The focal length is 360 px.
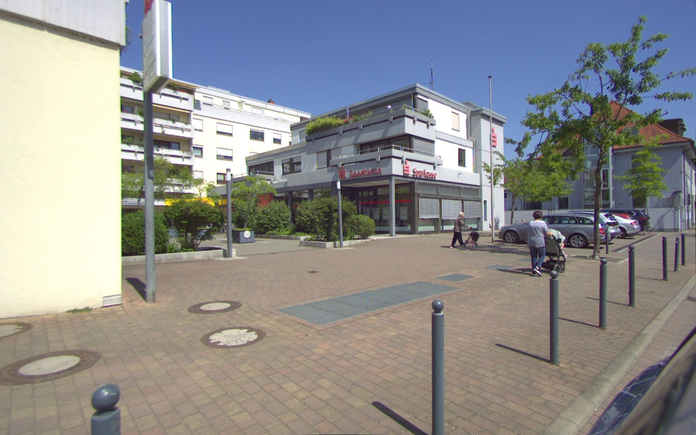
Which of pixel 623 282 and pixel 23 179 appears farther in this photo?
pixel 623 282

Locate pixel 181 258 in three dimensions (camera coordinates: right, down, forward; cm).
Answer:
(-537, 144, 1190)

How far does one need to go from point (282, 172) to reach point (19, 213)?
90.4 feet

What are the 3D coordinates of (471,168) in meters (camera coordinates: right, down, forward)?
(10.14, -3.40, 28.47)

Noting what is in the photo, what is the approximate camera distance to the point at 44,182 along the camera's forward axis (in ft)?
16.3

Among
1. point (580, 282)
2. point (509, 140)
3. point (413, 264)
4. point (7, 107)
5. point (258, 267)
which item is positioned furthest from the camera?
point (509, 140)

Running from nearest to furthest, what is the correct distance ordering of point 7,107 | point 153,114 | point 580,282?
1. point 7,107
2. point 153,114
3. point 580,282

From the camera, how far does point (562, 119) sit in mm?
12095

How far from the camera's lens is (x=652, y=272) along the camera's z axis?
30.4 ft

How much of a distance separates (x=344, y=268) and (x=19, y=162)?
671cm

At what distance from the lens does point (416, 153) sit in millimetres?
22135

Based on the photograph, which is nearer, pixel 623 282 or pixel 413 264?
pixel 623 282

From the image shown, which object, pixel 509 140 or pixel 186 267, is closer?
pixel 186 267

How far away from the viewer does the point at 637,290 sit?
7.16 meters

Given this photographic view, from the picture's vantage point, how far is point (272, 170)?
3373 cm

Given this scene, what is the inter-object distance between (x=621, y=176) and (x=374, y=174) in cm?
1967

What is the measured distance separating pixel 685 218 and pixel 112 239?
125 ft

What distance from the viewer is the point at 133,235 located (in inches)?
437

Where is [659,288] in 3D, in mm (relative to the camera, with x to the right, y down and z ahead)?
(6546, 1484, 7444)

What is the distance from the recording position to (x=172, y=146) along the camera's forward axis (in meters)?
40.0

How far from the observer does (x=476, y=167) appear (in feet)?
94.0

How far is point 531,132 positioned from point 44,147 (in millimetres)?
13344

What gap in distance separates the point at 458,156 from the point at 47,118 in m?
25.5
